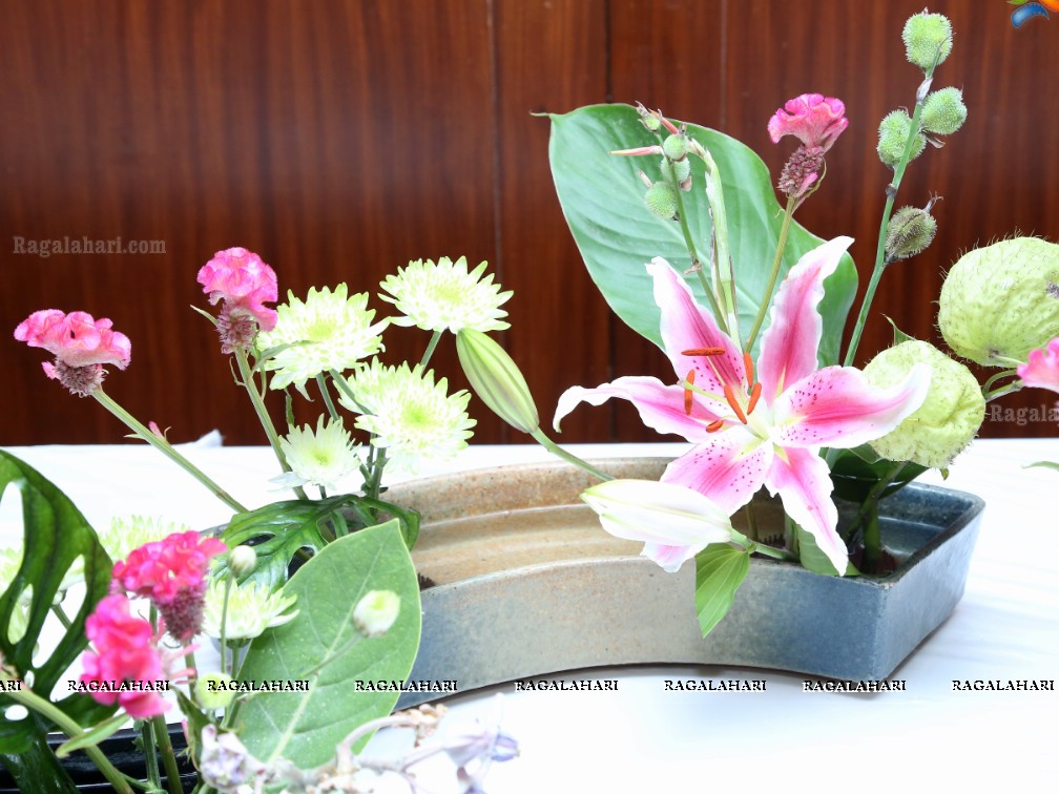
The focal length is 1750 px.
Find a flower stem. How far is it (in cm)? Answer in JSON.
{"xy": [887, 216], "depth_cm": 89.4}
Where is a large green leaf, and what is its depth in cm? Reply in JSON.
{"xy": [650, 235], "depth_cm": 100.3}
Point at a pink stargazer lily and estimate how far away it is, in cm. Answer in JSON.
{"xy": [762, 400], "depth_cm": 86.2}
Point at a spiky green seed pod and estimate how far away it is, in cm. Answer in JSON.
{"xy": [1014, 300], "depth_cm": 84.7}
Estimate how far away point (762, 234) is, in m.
1.00
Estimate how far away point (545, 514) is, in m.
1.09
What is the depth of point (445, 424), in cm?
85.0
